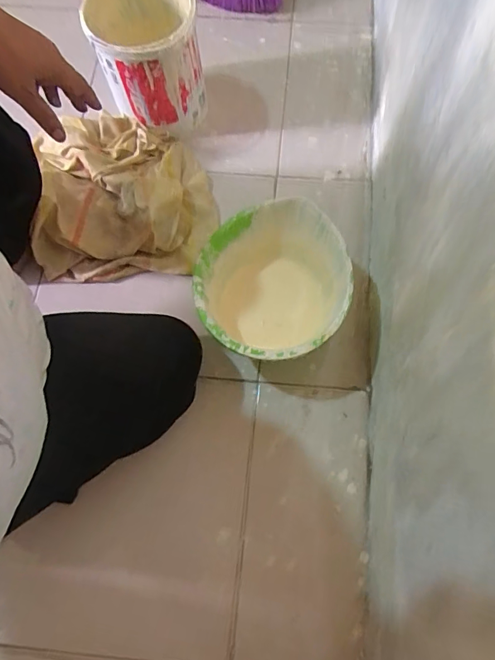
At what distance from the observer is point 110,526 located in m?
0.646

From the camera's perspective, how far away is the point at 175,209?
31.14 inches

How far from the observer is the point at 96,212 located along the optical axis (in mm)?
787

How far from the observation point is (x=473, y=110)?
410mm

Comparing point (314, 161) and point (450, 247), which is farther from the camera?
point (314, 161)

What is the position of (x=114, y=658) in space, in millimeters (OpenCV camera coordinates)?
(-184, 456, 551)

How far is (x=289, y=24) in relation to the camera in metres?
0.997

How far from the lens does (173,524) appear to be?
63.5 centimetres

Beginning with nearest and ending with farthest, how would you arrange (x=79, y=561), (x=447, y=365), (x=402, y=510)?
(x=447, y=365) → (x=402, y=510) → (x=79, y=561)

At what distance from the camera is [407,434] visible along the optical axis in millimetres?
480

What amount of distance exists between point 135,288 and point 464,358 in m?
0.562

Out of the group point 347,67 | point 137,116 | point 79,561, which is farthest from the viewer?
point 347,67

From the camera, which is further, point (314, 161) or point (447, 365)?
point (314, 161)

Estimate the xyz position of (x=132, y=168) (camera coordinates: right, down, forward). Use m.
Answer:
(-0.218, -0.305, 0.818)

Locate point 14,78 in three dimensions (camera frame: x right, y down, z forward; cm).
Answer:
(-22.6, -24.4, 42.8)

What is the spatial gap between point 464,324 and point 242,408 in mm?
384

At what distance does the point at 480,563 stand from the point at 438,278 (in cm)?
28.7

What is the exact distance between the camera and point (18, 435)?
26.3 cm

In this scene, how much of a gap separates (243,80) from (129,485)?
33.92 inches

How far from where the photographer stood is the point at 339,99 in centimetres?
98.7

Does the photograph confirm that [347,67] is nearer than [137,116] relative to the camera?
No

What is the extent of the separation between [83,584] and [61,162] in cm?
75.0

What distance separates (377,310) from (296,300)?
0.141 meters
